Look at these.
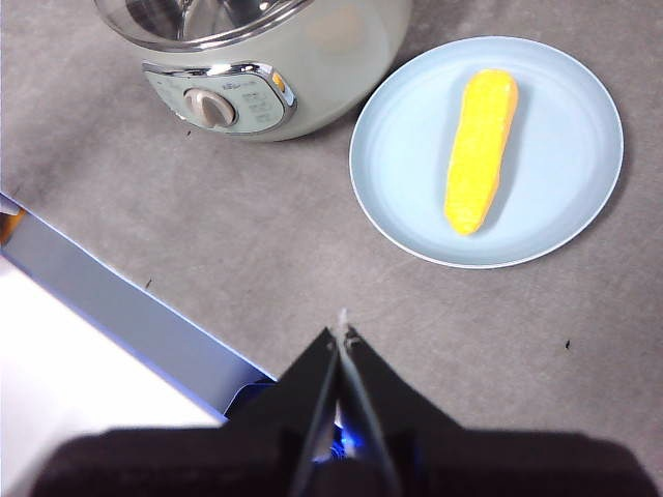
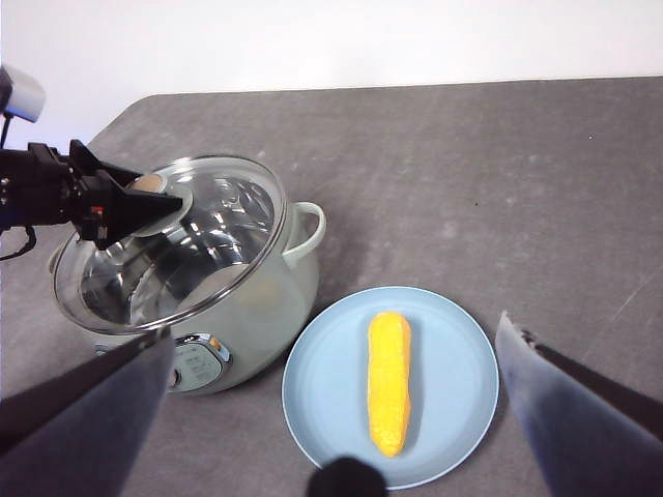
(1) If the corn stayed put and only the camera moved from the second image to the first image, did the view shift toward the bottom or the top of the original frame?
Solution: The bottom
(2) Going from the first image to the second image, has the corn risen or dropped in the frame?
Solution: Dropped
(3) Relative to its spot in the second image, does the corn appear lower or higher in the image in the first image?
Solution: Higher
